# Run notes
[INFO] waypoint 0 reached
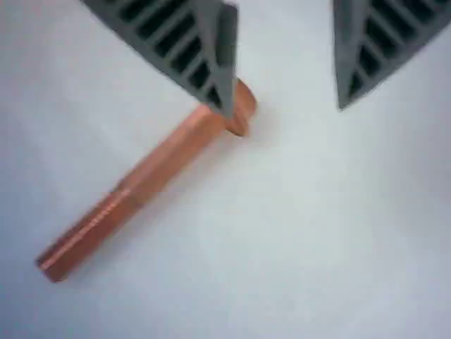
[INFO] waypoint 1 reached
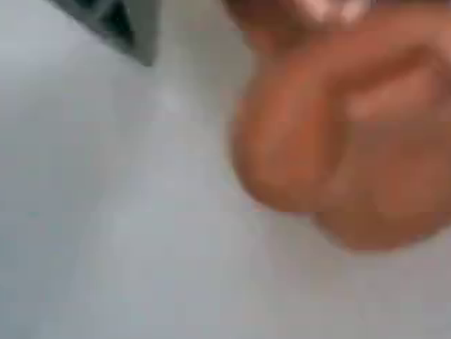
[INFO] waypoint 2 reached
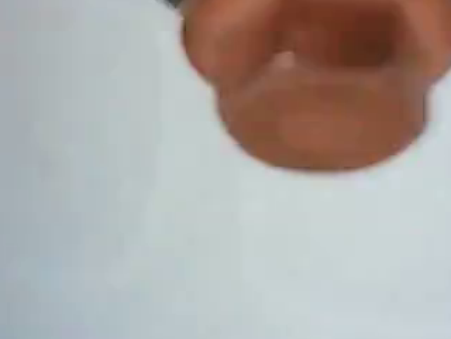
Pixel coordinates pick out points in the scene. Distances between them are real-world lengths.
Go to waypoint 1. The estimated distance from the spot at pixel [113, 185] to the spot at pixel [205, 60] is 3.6 centimetres.
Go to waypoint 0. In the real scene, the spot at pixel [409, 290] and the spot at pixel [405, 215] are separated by 5.7 centimetres, point to point.
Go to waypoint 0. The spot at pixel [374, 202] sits 21.6 centimetres from the camera.
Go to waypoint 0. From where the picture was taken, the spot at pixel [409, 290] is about 22.6 centimetres away.
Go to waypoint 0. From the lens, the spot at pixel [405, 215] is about 21.4 centimetres away.
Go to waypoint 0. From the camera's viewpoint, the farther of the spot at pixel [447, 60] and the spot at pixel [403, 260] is the spot at pixel [403, 260].
